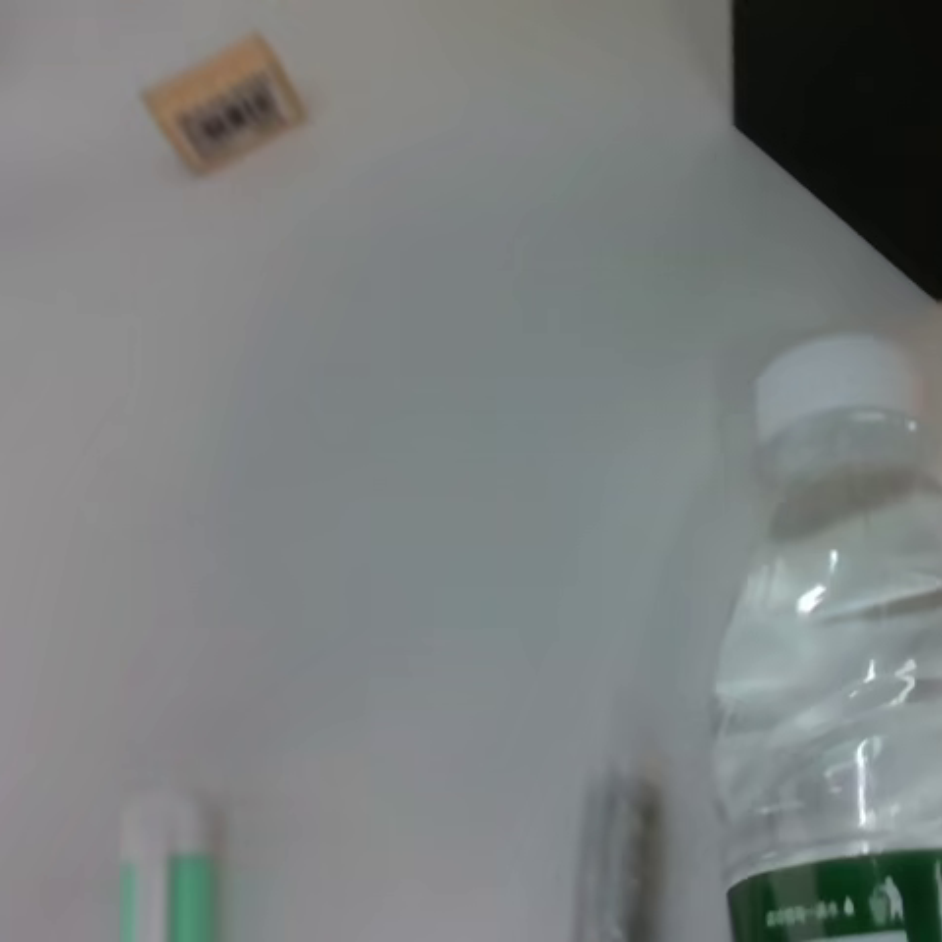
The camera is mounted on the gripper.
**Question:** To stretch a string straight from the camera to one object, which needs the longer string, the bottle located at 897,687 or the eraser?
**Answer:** the eraser

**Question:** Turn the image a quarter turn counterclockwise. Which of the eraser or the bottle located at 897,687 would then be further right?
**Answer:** the bottle

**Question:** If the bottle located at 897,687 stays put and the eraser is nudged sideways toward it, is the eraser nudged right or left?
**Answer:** right

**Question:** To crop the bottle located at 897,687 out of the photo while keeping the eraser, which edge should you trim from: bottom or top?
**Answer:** bottom

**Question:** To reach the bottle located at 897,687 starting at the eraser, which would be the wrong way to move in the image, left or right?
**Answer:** left

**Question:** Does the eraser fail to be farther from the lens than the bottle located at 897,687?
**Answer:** no

